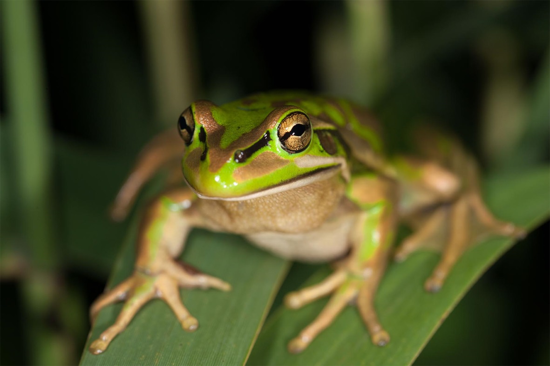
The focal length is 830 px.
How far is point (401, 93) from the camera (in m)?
0.190
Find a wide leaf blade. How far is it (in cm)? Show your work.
Pixel: (206, 306)
Edges: (81, 363), (287, 263)
Span in the image = √((287 − 81)² + (363 − 263)²) = 229 px
Physical span ≈ 3.4 cm
Depth = focal length × physical span ÷ span in the image = 830 × 3.4 ÷ 229 = 12.3 cm
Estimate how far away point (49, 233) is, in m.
0.147
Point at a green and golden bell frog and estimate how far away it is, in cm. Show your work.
Pixel: (297, 203)
Edges: (112, 214), (479, 190)
Span in the image = √((479 − 112)² + (214 − 190)²) = 368 px
Physical span ≈ 6.1 cm
Depth = focal length × physical span ÷ span in the image = 830 × 6.1 ÷ 368 = 13.8 cm
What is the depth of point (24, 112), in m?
0.139
